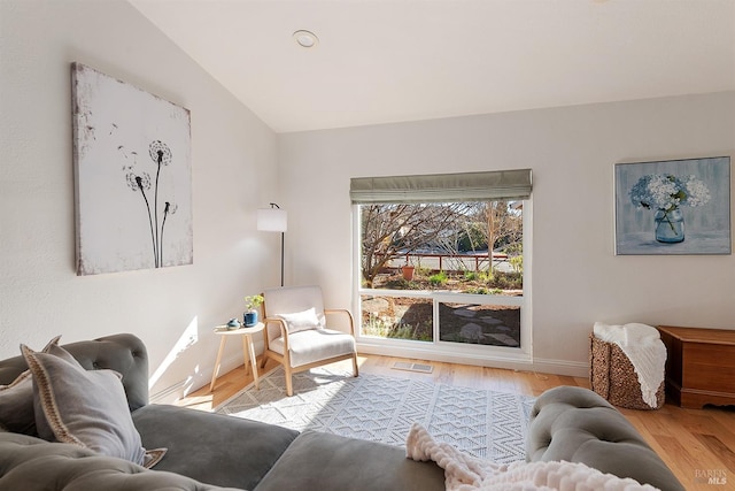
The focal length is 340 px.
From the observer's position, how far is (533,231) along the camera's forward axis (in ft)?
10.5

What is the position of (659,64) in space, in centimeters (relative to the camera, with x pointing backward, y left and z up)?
(-253, -220, 136)

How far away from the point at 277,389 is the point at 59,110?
2.45 metres

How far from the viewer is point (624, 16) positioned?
2.15 m

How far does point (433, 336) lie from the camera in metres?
3.65

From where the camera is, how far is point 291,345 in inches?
112

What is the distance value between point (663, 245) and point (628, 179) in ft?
2.05

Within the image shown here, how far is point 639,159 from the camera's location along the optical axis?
2926mm

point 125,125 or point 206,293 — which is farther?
point 206,293

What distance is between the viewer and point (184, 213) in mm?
2705

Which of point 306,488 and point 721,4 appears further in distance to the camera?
point 721,4

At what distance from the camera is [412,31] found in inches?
93.6

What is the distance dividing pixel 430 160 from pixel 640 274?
2150 mm

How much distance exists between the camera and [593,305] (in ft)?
10.0

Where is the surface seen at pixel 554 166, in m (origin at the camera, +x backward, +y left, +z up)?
(-3.13, -1.74, 0.74)

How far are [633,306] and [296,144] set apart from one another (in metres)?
3.74

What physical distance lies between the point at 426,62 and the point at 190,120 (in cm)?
198

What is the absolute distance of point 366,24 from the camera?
92.5 inches

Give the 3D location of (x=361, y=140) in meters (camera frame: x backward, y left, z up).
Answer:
(-3.71, 0.07, 1.15)

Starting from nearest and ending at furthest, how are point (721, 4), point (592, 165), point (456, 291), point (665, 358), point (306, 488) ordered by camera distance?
point (306, 488), point (721, 4), point (665, 358), point (592, 165), point (456, 291)

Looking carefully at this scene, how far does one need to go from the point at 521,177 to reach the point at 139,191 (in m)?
3.19

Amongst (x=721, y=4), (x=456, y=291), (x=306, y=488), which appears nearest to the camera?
(x=306, y=488)

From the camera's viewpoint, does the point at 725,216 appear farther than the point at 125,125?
Yes
